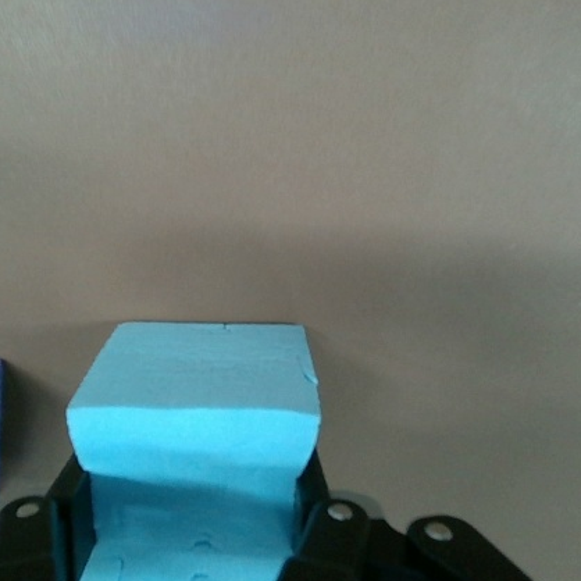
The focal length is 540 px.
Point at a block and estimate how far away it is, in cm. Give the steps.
Pixel: (195, 417)
Opposite edges: (79, 460), (307, 460)
Apparent size = 307 - 79 = 228 px
Physical size ≈ 5.7 cm
Depth = focal length · physical size / apparent size = 540 · 5.7 / 228 = 13.5 cm
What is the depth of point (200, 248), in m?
0.179
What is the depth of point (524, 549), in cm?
20.2
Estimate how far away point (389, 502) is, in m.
0.199
